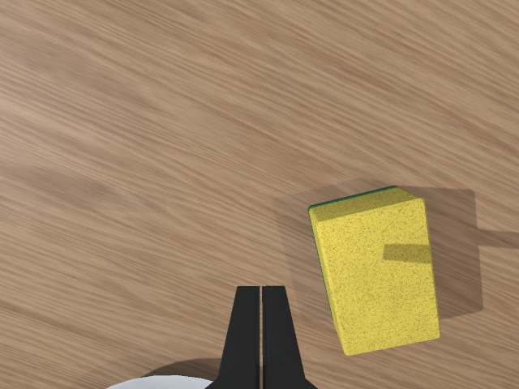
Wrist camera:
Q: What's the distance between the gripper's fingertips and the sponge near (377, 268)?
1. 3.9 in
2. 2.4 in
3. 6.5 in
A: 1
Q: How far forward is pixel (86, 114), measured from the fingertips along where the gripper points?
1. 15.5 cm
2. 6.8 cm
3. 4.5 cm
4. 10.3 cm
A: 4
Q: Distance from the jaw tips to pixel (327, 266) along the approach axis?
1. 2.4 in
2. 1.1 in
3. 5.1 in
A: 1
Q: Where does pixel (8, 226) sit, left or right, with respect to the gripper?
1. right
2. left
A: 2
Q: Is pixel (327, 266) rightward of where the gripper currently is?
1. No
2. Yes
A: 2
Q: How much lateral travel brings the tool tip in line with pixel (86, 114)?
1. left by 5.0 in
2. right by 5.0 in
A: 1
